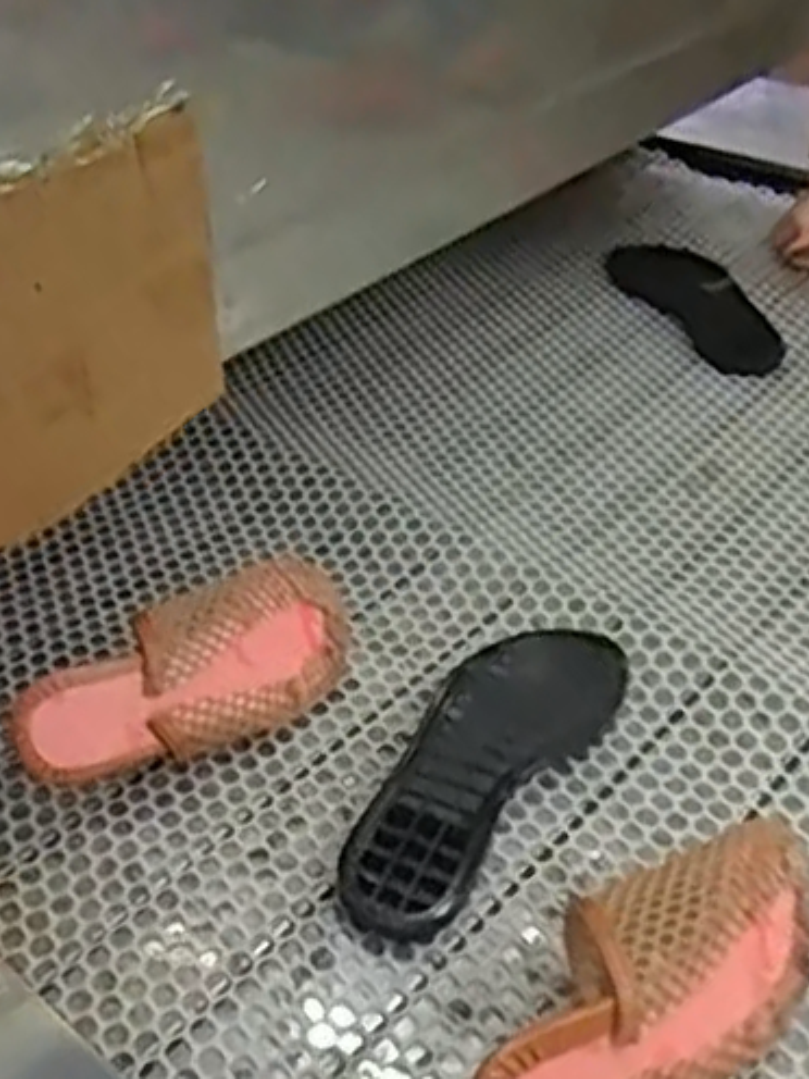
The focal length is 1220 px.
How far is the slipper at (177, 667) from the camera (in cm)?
69.6
